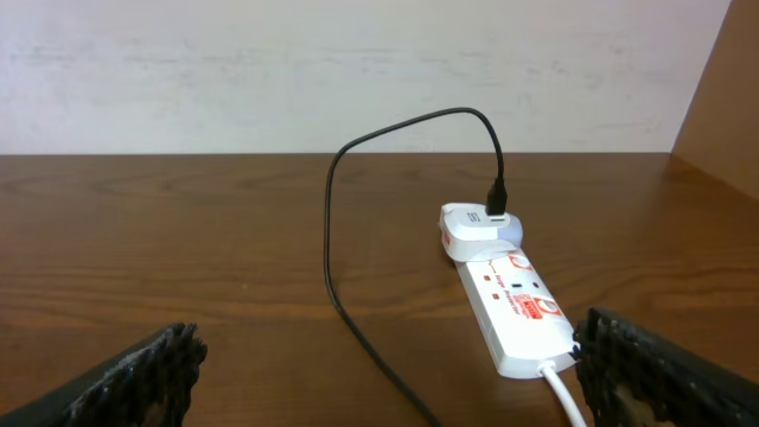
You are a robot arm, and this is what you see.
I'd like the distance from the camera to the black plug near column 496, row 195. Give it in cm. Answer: 34.5 cm
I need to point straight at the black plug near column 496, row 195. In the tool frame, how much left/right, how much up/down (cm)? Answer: 10.6 cm to the right, 5.9 cm down
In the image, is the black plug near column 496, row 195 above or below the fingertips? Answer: above
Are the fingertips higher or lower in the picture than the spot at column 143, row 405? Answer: higher
